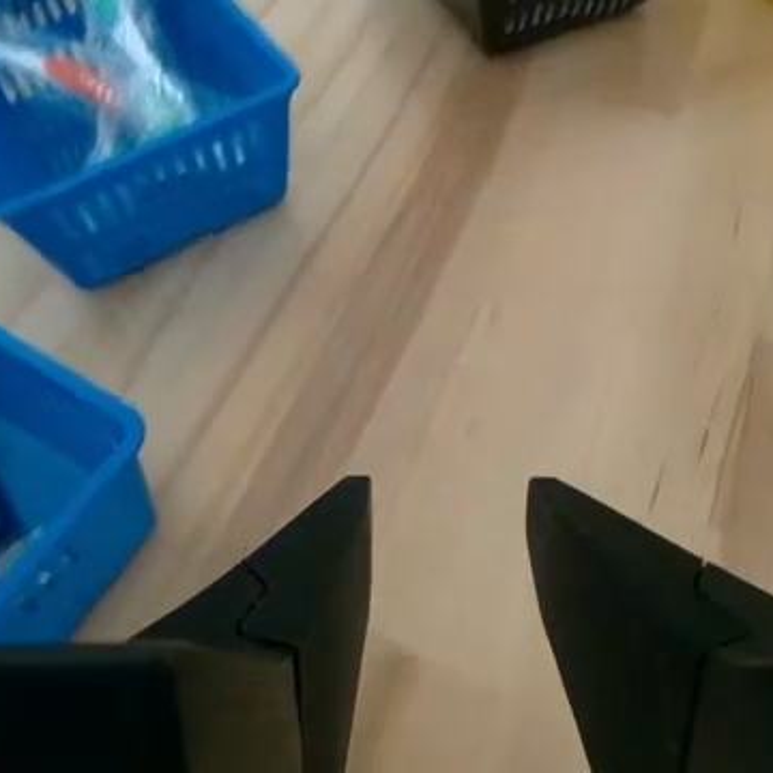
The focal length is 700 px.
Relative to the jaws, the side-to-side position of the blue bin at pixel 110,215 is 0.106 meters left.
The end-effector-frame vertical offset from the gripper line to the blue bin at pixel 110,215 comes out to 0.032 meters up.
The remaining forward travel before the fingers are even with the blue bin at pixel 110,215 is 0.147 meters.
